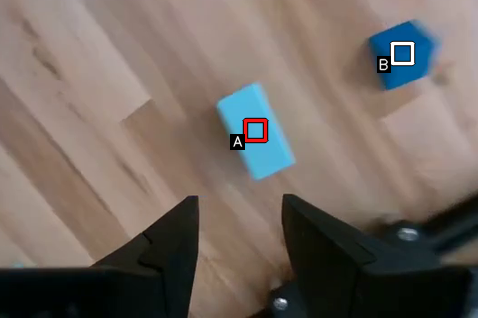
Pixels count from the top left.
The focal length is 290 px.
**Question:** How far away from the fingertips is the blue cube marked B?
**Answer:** approximately 0.164 m

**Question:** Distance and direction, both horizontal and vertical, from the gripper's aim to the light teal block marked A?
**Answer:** right 0.016 m and up 0.003 m

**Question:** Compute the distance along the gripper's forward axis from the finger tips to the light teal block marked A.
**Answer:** approximately 0.095 m

